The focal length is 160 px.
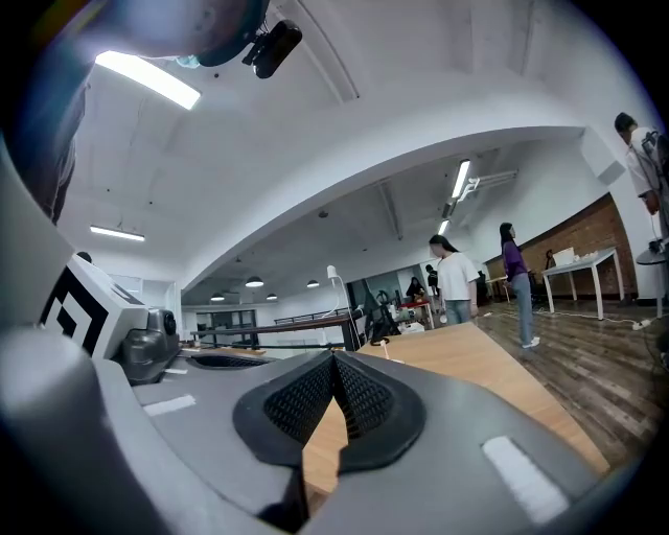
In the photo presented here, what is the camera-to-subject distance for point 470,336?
0.658 meters

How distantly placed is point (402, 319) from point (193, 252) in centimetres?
437.1

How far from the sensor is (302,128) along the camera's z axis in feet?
5.049

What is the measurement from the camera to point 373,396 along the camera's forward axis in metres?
0.066

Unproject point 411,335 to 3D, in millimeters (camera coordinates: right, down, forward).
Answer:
(566, 488, 1053)

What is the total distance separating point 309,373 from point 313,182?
171.1 cm

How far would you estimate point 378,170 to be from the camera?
4.081 ft

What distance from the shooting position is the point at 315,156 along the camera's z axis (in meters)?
1.542

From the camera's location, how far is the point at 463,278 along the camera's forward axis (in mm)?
1319

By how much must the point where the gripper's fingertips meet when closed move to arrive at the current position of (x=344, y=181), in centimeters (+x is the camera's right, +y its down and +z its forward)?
(9.5, -86.5, 121.9)

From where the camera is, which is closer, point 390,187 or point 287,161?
point 287,161

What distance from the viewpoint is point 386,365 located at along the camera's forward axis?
3.33 inches

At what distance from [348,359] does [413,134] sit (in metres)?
1.741

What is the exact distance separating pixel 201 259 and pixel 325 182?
293.8 cm

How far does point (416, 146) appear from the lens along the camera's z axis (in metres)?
1.033

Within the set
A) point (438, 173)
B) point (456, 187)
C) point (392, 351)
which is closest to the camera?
point (392, 351)

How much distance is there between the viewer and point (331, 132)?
1480mm

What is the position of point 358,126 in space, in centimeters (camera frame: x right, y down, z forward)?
(25.0, -154.7, 134.8)

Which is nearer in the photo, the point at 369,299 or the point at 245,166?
the point at 369,299

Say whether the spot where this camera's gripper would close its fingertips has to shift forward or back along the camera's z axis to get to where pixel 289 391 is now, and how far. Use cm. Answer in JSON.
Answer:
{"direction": "back", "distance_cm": 4.4}

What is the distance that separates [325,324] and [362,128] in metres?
1.991

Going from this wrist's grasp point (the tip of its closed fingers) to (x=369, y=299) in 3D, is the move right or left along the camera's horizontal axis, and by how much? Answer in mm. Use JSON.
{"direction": "right", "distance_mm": 266}

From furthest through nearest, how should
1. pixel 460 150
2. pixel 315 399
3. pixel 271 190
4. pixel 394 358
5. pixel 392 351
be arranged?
pixel 271 190 → pixel 460 150 → pixel 392 351 → pixel 394 358 → pixel 315 399

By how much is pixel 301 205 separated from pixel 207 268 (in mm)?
2267

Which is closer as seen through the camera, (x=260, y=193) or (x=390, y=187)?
(x=260, y=193)

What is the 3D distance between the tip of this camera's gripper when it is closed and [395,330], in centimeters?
155.9

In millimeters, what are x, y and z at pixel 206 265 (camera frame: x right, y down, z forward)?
(-2336, -77, 2410)
